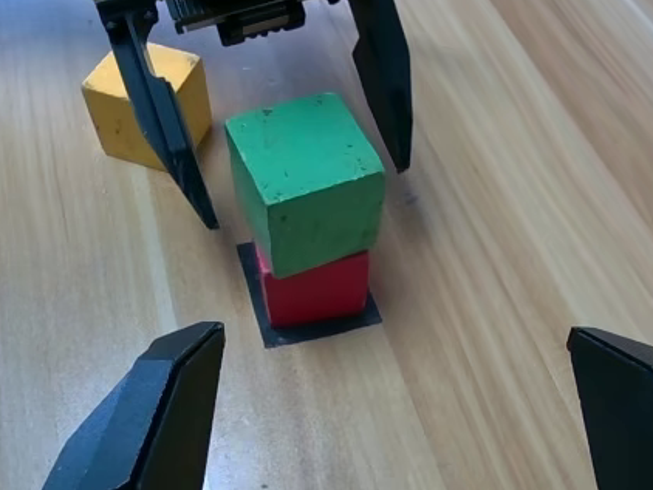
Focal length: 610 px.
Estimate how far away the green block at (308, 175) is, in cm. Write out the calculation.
Real size ≈ 5.4 cm
Endpoints: (284, 103), (336, 259)
Apparent size = sqrt((336 - 284)^2 + (259 - 103)^2) = 164 px
Depth = focal length * real size / apparent size = 610 * 5.4 / 164 = 20.1 cm
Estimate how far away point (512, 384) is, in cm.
24.0
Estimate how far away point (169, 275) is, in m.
0.258
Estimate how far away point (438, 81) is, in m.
0.328
